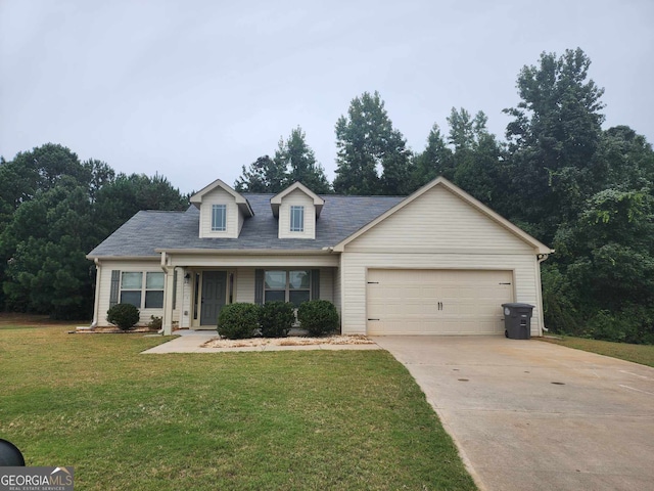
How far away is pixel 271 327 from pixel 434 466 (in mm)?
8779

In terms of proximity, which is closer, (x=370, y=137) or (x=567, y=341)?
(x=567, y=341)

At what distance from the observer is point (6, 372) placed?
255 inches

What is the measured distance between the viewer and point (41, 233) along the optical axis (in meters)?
23.4

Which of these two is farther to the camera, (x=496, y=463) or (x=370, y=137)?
(x=370, y=137)

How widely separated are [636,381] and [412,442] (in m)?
5.20

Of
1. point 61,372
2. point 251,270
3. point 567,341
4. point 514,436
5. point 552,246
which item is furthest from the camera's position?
point 552,246

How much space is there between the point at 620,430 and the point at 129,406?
5759 mm

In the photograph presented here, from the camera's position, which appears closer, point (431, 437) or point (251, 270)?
point (431, 437)

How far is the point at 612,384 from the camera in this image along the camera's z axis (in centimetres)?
614

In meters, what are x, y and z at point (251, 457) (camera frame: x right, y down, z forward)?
(-0.66, 1.87, 3.29)

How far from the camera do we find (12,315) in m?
25.1

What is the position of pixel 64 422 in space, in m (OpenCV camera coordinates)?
(-2.89, 1.95, 4.11)

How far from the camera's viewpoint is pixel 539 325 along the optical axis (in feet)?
39.7

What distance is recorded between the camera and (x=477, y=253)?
12258 millimetres

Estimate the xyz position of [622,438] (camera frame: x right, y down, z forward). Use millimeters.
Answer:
(3120, 2032, 3934)

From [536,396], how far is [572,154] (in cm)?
2471

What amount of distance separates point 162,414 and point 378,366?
3854 mm

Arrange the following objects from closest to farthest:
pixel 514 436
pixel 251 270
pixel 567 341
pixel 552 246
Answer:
1. pixel 514 436
2. pixel 567 341
3. pixel 251 270
4. pixel 552 246

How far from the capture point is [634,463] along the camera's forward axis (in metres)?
3.37

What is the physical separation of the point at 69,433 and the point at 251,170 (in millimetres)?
34970

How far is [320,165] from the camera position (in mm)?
38031

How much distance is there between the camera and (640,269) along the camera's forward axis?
16.9 meters
